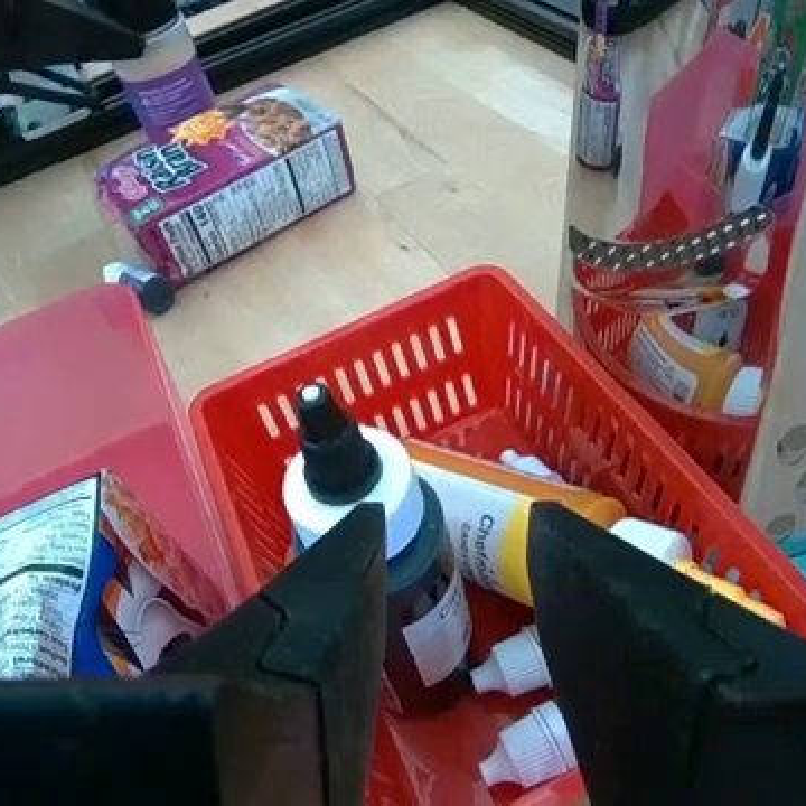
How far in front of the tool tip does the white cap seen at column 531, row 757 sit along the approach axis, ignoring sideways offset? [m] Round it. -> 0.04 meters
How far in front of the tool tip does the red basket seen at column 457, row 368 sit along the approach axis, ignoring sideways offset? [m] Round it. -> 0.15 meters
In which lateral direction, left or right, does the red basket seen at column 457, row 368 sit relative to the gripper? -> right
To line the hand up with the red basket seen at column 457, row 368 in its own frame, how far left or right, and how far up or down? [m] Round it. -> right by 0.02 meters, then down by 0.02 meters
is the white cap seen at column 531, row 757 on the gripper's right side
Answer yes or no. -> yes
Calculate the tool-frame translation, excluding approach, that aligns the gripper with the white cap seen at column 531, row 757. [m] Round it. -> right by 0.03 meters, then down by 0.08 meters
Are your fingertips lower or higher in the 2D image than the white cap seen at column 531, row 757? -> higher
